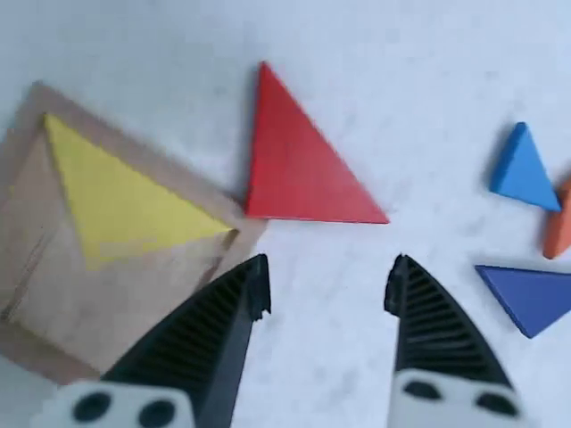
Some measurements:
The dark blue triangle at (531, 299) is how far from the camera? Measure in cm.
I'd estimate 22.1 cm.
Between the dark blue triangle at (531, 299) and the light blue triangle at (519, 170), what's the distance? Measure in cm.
roughly 7.1 cm
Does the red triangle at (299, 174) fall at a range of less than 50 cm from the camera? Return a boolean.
True
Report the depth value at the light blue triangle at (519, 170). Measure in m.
Close to 0.212 m.
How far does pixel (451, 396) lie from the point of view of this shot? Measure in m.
Estimated at 0.074 m.
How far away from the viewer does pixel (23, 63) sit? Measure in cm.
Roughly 19.6 cm.
